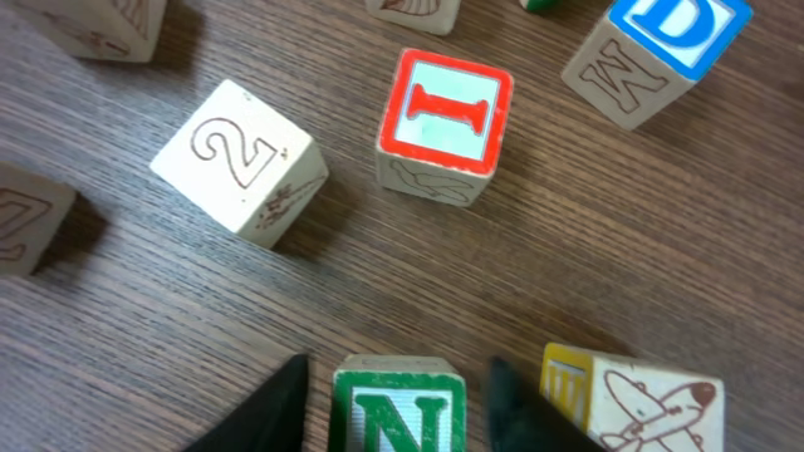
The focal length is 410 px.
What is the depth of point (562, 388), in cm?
10.5
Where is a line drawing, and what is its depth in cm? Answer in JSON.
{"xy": [219, 129], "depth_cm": 10.0}
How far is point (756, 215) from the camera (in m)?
0.133
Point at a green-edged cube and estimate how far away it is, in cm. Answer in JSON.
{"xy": [397, 393], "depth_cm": 7.6}
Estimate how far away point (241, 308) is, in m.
0.121
